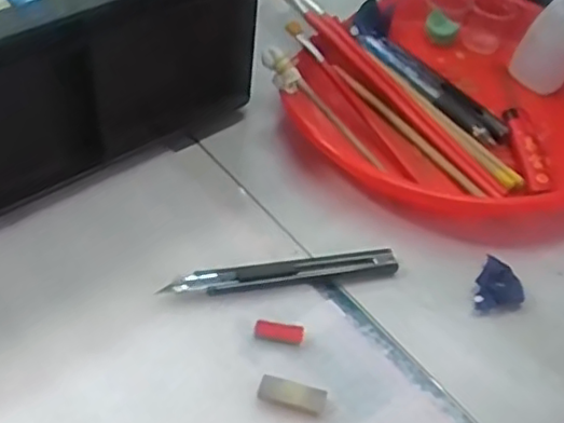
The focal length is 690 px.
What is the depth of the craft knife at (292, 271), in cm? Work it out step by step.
Edge pixels: (164, 286), (396, 260)
True size across the view ≈ 13.8 cm
Size in the image = √((396 − 164)² + (286 − 260)²) = 233 px
Depth = focal length × true size / size in the image = 690 × 13.8 / 233 = 40.9 cm
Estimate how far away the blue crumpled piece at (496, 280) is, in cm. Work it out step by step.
Edge pixels: (489, 254), (489, 313)
True size across the view ≈ 3.6 cm
Size in the image = 313 − 254 = 59 px
Depth = focal length × true size / size in the image = 690 × 3.6 / 59 = 42.1 cm
